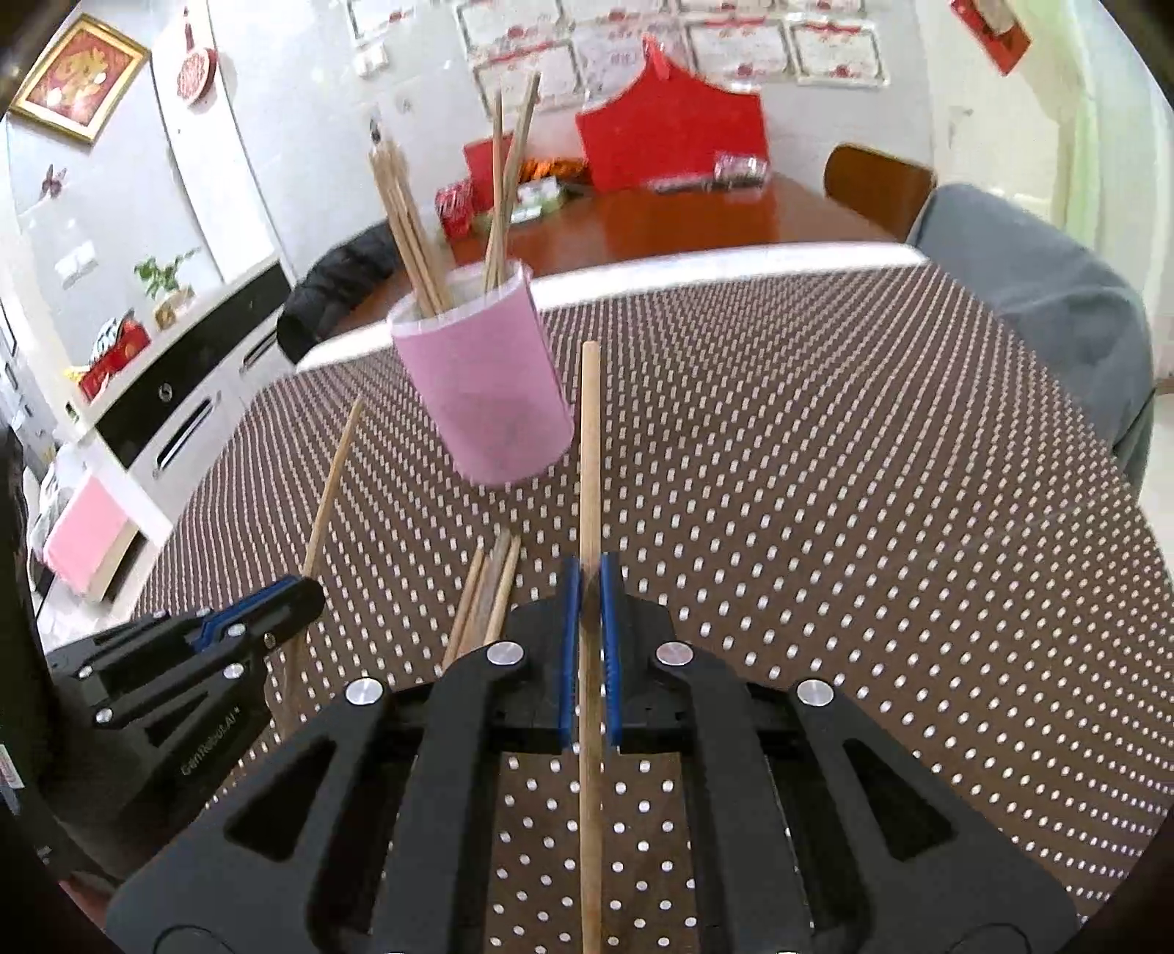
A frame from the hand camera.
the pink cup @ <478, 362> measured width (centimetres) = 7.3
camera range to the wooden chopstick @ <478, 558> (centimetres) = 22.1
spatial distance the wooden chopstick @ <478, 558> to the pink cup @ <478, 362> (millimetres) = 97
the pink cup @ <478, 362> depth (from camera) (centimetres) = 21.1
